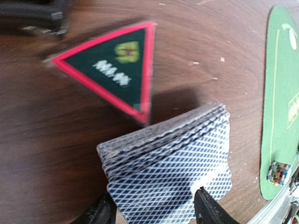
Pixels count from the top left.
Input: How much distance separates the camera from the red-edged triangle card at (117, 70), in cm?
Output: around 7.7 cm
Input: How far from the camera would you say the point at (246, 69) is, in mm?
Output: around 147 mm
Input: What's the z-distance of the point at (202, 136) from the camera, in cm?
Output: around 8.7 cm
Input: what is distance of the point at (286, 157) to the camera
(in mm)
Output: around 272 mm
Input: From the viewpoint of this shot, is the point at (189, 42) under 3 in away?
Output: no
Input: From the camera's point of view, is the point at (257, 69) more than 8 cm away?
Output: yes
